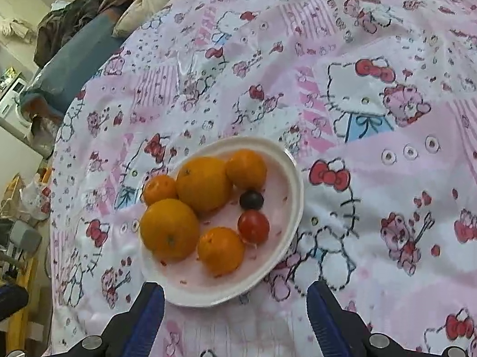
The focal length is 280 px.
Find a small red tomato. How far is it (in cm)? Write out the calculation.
Location: (252, 223)
Edges: (250, 242), (256, 210)
Size in the image = √((256 − 250)² + (242 − 210)²) = 33 px
Physical size ≈ 3.0 cm
Distance from the camera = focal length × physical size / size in the image = 280 × 3.0 / 33 = 25.5 cm
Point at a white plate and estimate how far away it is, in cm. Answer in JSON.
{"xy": [187, 283], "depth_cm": 27.6}
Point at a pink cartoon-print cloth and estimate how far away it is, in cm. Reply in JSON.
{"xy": [437, 105], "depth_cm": 20.3}
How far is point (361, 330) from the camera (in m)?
0.079
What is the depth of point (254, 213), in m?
0.259
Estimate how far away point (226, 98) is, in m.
0.373
